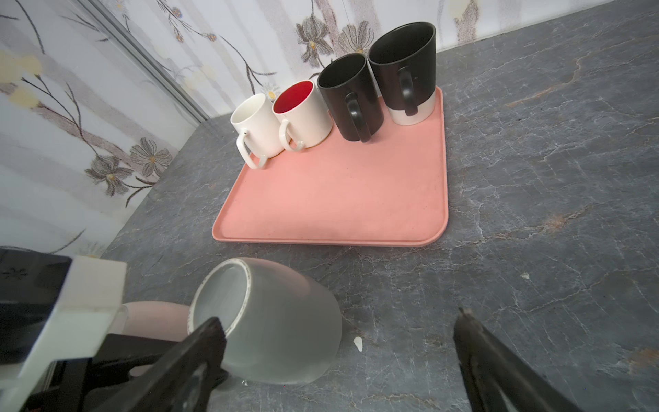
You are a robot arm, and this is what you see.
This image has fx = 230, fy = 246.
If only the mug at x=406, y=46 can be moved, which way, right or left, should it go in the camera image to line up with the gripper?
Left.

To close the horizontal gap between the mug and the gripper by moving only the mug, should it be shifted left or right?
Left.

